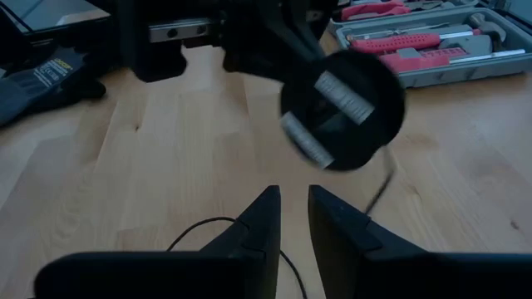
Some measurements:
What move do the gripper fingers need, in their own frame, to reach the small black two-disc spool at (342,95)?
a) right by 3.0 cm / up by 3.2 cm / forward by 5.2 cm
b) left by 3.0 cm / down by 3.2 cm / forward by 5.2 cm
c) right by 3.0 cm / down by 3.2 cm / forward by 5.2 cm
d) left by 3.0 cm / up by 3.2 cm / forward by 5.2 cm
a
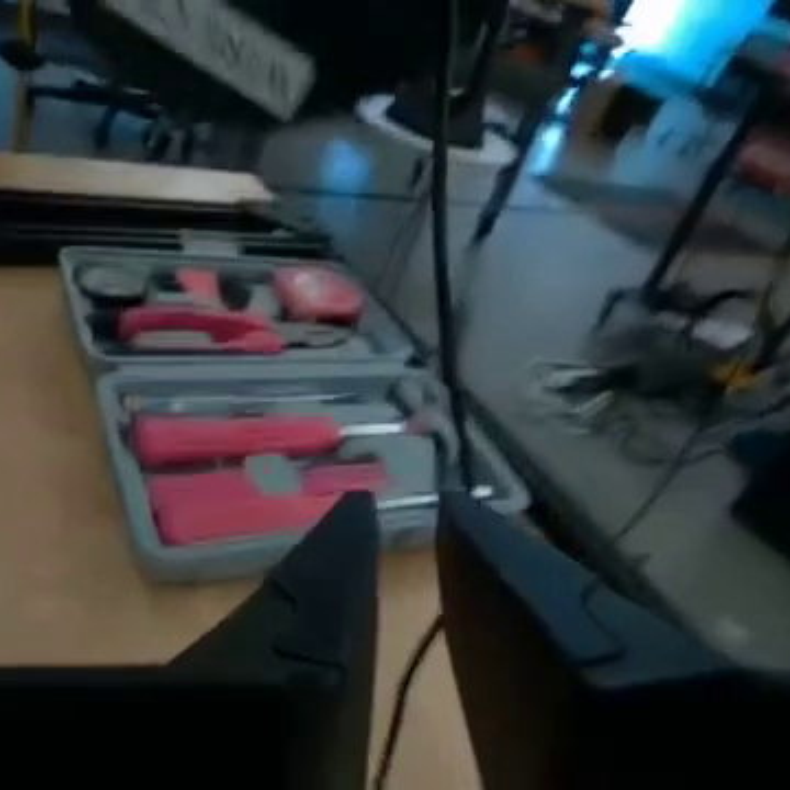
What move do the gripper fingers need, in their own frame, to reach the grey tray at (233,558)?
a) right by 5.4 cm / up by 10.9 cm / forward by 15.5 cm
b) right by 5.4 cm / down by 10.9 cm / forward by 15.5 cm
c) left by 5.4 cm / down by 10.9 cm / forward by 15.5 cm
d) left by 5.4 cm / up by 10.9 cm / forward by 15.5 cm
c
